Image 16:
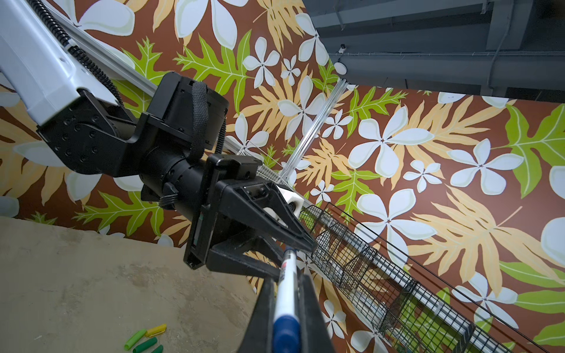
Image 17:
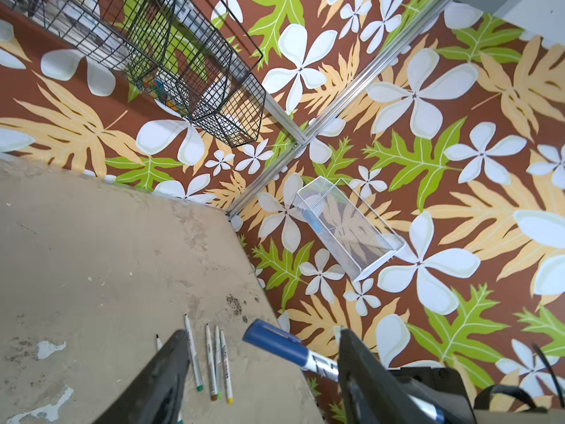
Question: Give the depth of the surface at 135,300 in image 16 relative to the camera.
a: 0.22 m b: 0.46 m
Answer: b

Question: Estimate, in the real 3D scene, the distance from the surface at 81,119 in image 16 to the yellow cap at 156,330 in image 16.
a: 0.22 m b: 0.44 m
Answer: b

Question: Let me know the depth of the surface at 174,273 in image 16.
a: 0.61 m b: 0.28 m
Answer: a

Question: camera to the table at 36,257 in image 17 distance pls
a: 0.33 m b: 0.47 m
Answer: a

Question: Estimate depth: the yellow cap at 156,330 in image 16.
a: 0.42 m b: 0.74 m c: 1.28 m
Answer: a

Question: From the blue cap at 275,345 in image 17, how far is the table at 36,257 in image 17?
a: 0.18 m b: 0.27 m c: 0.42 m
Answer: c

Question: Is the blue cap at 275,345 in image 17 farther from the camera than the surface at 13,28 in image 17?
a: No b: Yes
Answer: a

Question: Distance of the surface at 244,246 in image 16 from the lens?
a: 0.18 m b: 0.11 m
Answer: a

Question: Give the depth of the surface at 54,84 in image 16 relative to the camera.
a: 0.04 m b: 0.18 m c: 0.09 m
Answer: b

